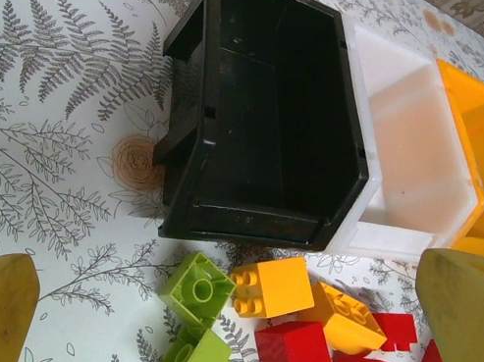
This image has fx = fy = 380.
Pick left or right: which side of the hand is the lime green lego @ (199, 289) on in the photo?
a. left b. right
a
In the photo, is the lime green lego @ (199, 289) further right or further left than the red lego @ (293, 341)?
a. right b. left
b
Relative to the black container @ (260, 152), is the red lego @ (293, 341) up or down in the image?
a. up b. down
b
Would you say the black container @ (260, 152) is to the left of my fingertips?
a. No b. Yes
a
